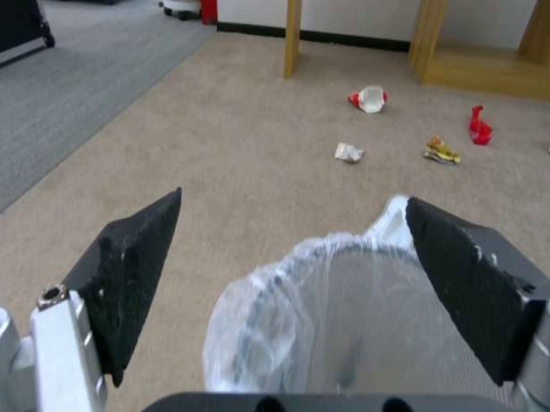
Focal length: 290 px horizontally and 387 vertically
At what distance from the camera does pixel (511, 163) appear, in mm?
around 904 millimeters
Pixel (506, 121) and pixel (311, 198): which one is nearer to the camera?
pixel (311, 198)
Pixel (354, 164) closer than pixel (239, 72)? (Y/N)
Y
Q: distance between pixel (354, 164) and pixel (171, 32), in mm?
around 1523 millimeters
